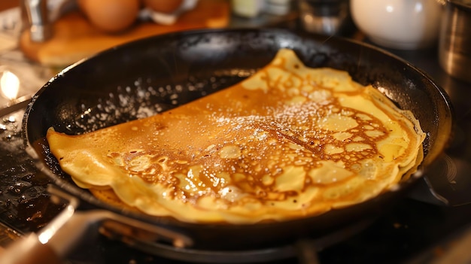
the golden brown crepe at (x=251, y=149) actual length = 23.1 centimeters.
